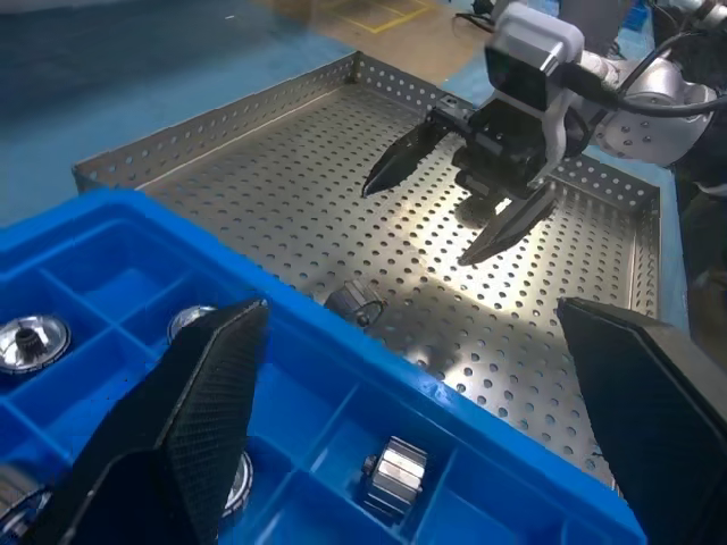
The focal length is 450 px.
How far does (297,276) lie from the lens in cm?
32.1

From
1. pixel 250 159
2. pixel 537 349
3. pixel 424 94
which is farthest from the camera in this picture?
pixel 424 94

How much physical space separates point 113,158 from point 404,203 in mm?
243

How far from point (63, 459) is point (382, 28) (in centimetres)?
79.9

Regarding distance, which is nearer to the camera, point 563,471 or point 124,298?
point 563,471

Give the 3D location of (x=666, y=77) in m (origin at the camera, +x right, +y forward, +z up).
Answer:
(0.184, 0.266, 0.120)

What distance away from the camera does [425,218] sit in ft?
1.347

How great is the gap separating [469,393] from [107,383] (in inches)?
8.05

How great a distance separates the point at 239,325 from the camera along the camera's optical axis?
0.084 meters

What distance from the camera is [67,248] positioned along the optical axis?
0.233 meters

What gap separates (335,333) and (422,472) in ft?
0.246

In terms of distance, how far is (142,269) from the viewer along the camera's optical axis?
0.871ft

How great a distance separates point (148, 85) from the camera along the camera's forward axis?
458 millimetres

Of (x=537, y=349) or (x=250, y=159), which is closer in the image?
(x=537, y=349)

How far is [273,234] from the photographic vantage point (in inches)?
13.68

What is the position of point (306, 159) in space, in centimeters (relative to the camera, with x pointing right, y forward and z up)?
(-5.6, 43.5, 11.4)

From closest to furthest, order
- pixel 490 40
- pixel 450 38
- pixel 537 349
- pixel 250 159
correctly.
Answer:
1. pixel 490 40
2. pixel 537 349
3. pixel 250 159
4. pixel 450 38

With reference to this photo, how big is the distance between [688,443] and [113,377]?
23.1 cm

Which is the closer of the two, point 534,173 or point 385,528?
point 385,528

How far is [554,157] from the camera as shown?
0.264 m

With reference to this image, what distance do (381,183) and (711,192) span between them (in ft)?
0.766

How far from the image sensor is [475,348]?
310mm

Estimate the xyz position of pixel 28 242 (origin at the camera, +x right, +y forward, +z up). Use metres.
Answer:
(-0.166, 0.218, 0.016)
